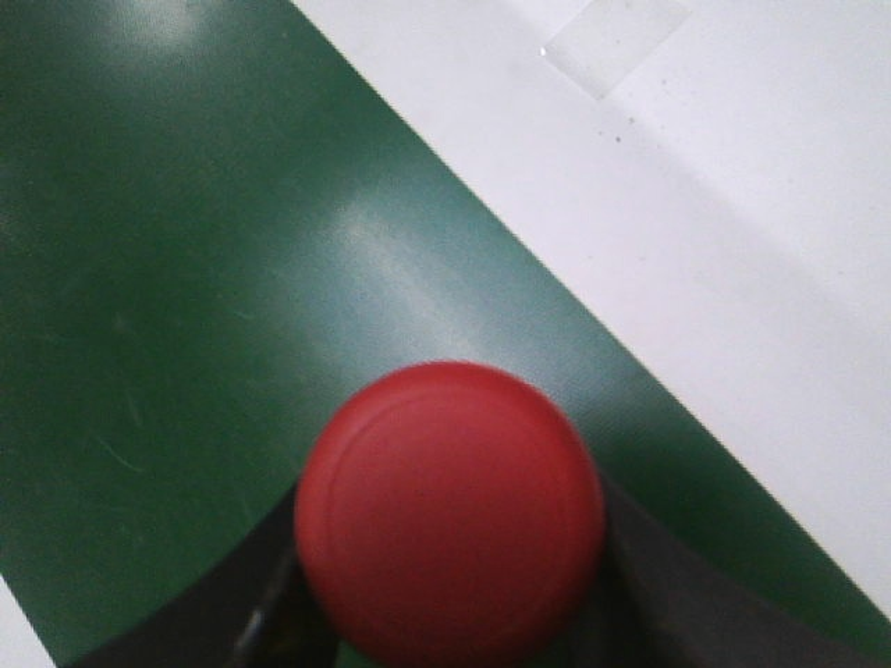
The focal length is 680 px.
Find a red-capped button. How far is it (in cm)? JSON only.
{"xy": [450, 514], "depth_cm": 8.2}
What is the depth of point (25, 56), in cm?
19.1
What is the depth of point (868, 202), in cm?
22.3
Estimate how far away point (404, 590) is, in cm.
7.9
